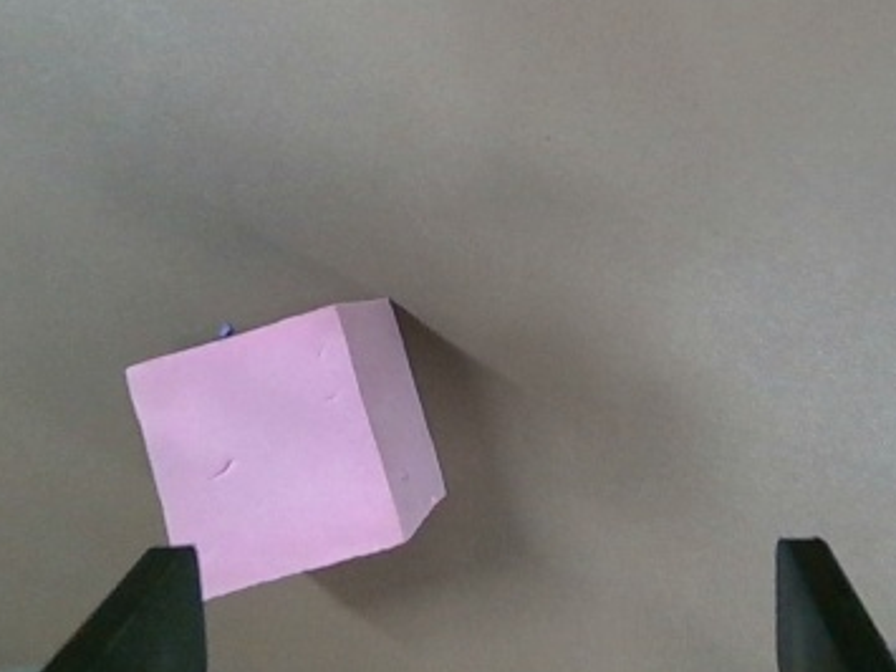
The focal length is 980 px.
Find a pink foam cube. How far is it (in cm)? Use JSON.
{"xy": [288, 445], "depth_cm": 24.6}
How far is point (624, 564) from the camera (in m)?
0.297
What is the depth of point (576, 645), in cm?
29.6
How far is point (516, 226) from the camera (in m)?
0.310
